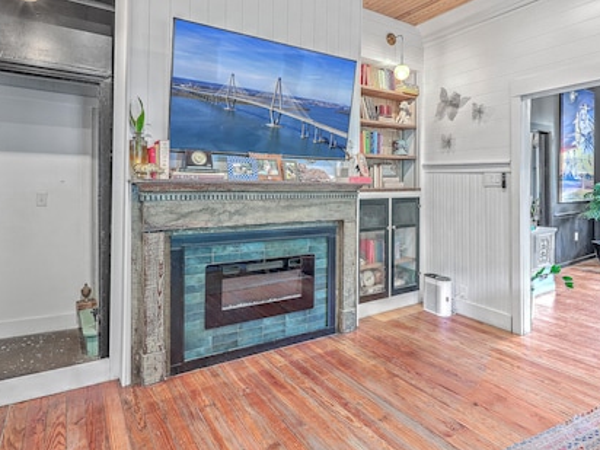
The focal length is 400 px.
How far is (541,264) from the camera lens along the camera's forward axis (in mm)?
4862

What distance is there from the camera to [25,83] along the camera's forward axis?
3017 mm

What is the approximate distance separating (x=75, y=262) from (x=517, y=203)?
374cm

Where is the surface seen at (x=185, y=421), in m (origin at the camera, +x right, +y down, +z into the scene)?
(-0.62, 1.06, 2.29)

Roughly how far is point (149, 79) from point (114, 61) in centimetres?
24

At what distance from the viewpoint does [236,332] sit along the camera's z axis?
306 cm

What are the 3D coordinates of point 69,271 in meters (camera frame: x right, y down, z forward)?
(-1.86, 0.36, 3.36)

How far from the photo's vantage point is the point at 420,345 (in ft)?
10.6

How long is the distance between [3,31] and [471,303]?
4.15 meters

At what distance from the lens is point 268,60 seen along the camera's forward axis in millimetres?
3061

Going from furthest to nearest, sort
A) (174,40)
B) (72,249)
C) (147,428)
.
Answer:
(72,249) → (174,40) → (147,428)

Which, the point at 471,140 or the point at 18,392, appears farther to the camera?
the point at 471,140

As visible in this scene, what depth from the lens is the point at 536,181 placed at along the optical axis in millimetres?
5807

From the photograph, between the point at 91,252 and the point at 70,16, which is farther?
the point at 91,252

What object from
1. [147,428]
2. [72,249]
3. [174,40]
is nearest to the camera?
[147,428]

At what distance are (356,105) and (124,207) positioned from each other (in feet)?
7.14

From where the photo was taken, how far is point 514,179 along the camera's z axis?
3369 mm

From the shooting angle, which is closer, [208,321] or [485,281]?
[208,321]

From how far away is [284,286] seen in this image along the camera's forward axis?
3.30 meters

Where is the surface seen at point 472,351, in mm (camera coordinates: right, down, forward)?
(1336, 966, 3115)

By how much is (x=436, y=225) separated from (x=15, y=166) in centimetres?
377

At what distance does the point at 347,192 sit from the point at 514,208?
1.46 metres

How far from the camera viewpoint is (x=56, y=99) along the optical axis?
317 centimetres
